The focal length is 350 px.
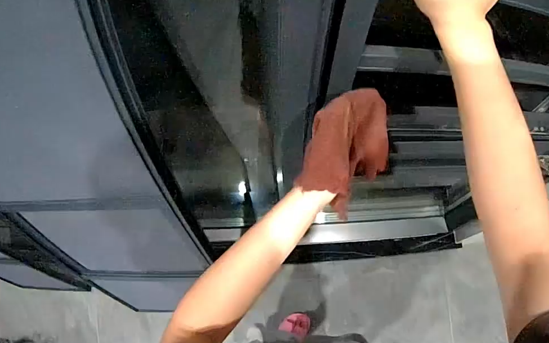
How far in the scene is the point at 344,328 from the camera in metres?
1.183

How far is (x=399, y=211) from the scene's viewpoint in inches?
45.08

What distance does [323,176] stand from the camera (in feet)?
1.076

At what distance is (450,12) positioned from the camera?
230 millimetres

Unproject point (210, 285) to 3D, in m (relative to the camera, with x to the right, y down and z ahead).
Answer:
(-0.067, 0.110, 0.326)

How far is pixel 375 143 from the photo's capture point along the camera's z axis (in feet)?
1.314

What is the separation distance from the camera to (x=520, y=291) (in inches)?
8.14

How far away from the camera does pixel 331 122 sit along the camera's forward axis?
325 millimetres

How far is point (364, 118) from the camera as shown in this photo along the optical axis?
378mm

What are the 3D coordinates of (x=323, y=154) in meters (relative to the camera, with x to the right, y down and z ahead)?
(0.046, -0.016, 0.325)

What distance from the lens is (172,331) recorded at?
0.308 meters
